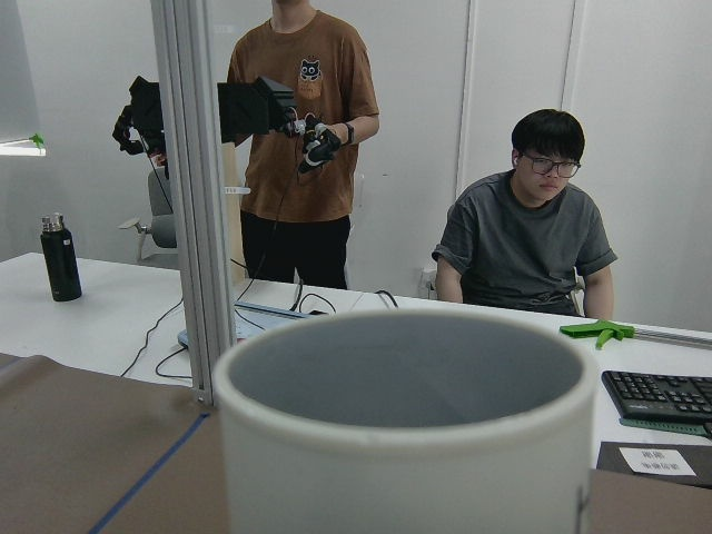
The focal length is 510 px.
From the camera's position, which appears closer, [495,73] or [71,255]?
[71,255]

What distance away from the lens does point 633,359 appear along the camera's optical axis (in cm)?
106.5

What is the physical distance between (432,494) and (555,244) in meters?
1.644

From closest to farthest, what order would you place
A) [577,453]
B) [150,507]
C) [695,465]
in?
[577,453], [150,507], [695,465]

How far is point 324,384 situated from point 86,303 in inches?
54.64

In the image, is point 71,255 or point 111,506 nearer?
point 111,506

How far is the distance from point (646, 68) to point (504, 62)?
0.567 meters

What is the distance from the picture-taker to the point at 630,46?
2087mm

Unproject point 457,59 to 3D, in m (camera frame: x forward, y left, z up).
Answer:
(2.276, -0.444, 0.911)

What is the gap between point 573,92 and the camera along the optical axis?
219.8 cm

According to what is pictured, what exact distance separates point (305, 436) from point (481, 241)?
1593 millimetres

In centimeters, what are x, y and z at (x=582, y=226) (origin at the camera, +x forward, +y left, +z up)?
(161.0, -70.4, 12.2)

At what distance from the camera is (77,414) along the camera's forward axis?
727mm

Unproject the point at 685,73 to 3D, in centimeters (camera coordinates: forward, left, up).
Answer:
(206.5, -132.5, 77.2)

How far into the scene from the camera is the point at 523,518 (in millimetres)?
88

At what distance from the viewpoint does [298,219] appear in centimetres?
174.9

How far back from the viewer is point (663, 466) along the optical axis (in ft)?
2.213

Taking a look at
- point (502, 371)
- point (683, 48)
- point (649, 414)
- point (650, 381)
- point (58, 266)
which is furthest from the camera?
point (683, 48)

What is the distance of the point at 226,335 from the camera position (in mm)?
695

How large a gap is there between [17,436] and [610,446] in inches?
31.69

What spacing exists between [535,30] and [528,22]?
0.141 feet

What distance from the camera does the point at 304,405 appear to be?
0.492 feet
